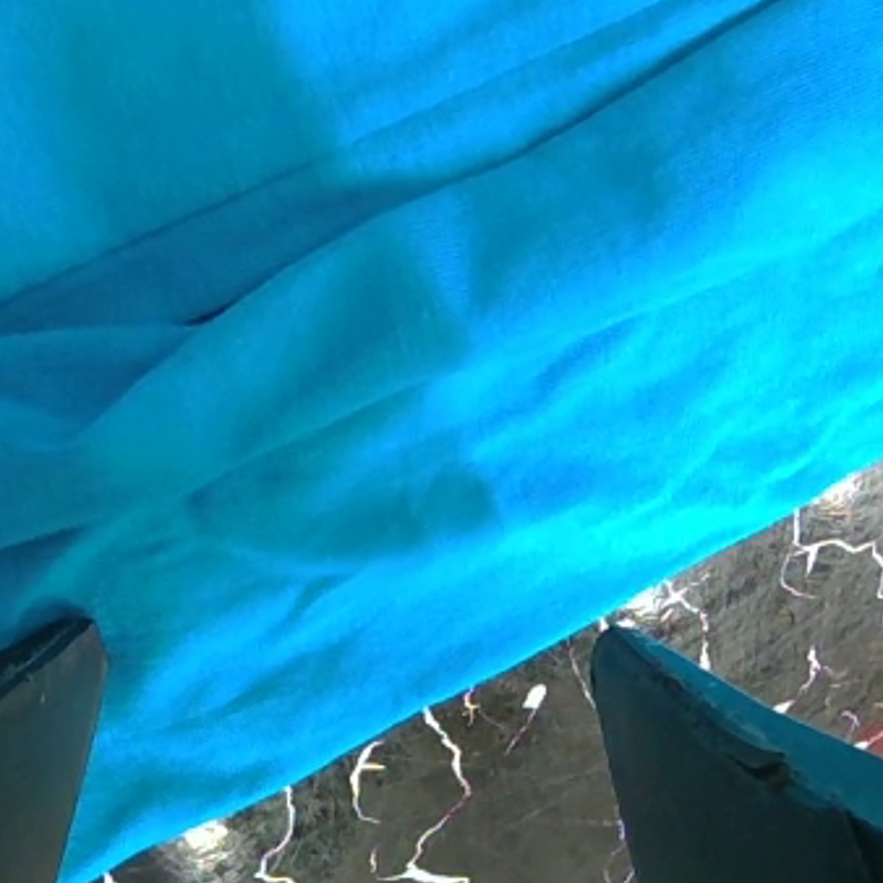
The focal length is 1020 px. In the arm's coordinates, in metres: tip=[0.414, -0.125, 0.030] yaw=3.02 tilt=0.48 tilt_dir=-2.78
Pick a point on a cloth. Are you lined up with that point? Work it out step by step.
Cloth: pixel (306, 280)
Spot straight below the gripper: (316, 607)
Offset right in the image ≈ -0.004 m
Offset up in the image ≈ 0.056 m
Image right, in the arm's axes = (cos(yaw), sin(yaw)) = (cos(3.02), sin(3.02)) = (-0.993, 0.121)
Image up, in the arm's axes = (-sin(yaw), cos(yaw)) = (-0.121, -0.993)
Move = offset right × image right + offset up × image up = -0.004 × (-0.993, 0.121) + 0.056 × (-0.121, -0.993) = (-0.003, -0.056) m
Goal = tip + move = (0.414, -0.125) + (-0.003, -0.056) = (0.411, -0.181) m
Distance to move = √((-0.003)² + (-0.056)²) = 0.056 m
Lined up (within 0.02 m)? 0.056 ≥ 0.02, so no
